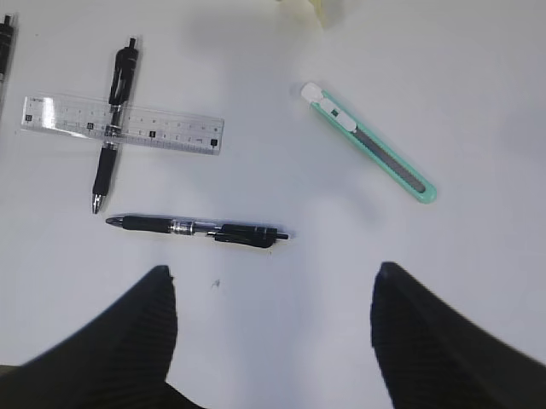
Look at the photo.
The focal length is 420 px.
(1) Give the lateral move that would center the gripper on the mint-green utility knife at (410, 179). [mm] Tell me briefly.
Solution: From here, 106mm right.
(2) Determine the axial distance between the fingertips and the mint-green utility knife at (410, 179). [mm] Tell me briefly.
Solution: Around 182mm to go.
(3) What's the horizontal offset of the black pen at (257, 236) from the tool tip in this view? [mm] Answer in a sentence.
Solution: It comes to 7mm left.
(4) Along the gripper's pointing direction, how far is the fingertip plane from the black pen at (257, 236)? [mm] Tell me briefly.
Solution: Roughly 176mm ahead of the tips.
